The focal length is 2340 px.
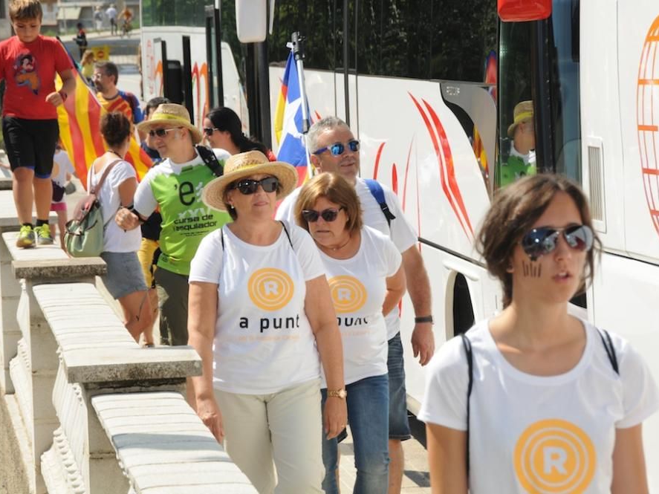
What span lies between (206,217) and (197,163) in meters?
0.35

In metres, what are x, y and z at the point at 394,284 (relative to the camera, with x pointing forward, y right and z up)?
(9.70, 0.27, -0.15)

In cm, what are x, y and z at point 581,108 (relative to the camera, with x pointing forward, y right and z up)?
(894, 96, 53)

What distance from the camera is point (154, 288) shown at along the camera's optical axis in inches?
584

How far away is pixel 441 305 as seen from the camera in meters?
12.3

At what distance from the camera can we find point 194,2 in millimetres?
23662

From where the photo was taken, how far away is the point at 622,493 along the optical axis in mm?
5142

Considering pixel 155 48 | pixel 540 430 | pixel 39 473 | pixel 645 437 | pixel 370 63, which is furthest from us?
pixel 155 48

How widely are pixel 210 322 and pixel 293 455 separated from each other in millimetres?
607

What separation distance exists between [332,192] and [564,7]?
1159 millimetres

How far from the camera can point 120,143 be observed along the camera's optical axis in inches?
561

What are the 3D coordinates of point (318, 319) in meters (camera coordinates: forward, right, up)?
(8.58, -0.04, -0.27)

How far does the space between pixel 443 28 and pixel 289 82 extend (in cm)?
414

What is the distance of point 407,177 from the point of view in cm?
1302

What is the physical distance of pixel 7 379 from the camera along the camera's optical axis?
45.6ft

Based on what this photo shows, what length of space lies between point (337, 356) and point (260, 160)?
2.92ft

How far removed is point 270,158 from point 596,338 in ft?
30.2

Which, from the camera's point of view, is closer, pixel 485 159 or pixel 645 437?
pixel 645 437

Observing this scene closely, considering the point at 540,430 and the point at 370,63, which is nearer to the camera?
the point at 540,430

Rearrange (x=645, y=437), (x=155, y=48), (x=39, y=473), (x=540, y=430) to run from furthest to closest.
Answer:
(x=155, y=48) > (x=39, y=473) > (x=645, y=437) > (x=540, y=430)

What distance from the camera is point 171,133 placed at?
11666mm

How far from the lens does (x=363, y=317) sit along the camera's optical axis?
30.2 feet

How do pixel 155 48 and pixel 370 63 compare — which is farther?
pixel 155 48
